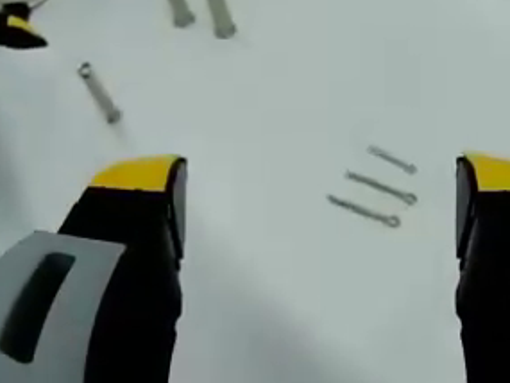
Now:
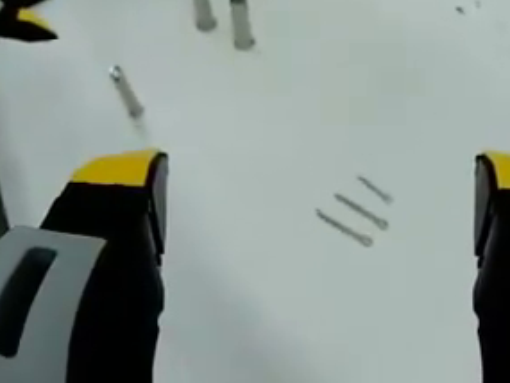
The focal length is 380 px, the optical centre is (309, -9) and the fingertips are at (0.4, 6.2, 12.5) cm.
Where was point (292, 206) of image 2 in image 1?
[298, 194]
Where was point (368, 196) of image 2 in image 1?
[387, 170]
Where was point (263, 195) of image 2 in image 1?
[264, 186]
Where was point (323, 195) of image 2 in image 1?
[332, 178]
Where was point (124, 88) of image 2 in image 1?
[96, 89]
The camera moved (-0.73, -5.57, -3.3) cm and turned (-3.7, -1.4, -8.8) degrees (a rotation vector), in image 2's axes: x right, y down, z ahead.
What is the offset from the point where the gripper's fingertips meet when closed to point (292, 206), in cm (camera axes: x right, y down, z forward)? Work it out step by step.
In image 1: (298, 194)
Lens distortion: too large to triangulate
Depth: about 28.0 cm
Right of the camera: about -1.4 cm
Down from the camera: about 17.9 cm
From the fingertips = (right, down, depth) - fingertips = (-1.4, 17.9, 28.0) - (0.4, 6.2, 12.5) = (-1.8, 11.7, 15.5) cm
Between the fingers? no
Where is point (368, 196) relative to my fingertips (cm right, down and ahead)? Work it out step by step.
In image 1: (387, 170)
Lens distortion: too large to triangulate
Depth: about 28.8 cm
Right of the camera: about 5.0 cm
Down from the camera: about 17.5 cm
From the fingertips = (right, down, depth) - fingertips = (5.0, 17.5, 28.8) - (0.4, 6.2, 12.5) = (4.6, 11.3, 16.3) cm
Between the fingers? no
